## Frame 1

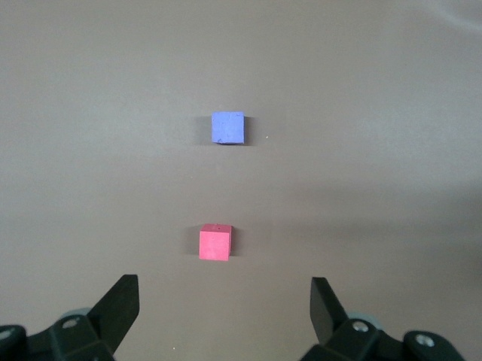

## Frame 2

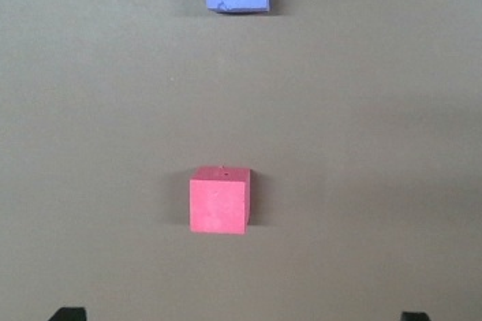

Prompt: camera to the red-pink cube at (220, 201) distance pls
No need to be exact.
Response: 0.57 m

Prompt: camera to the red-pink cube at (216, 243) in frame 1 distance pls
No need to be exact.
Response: 0.59 m

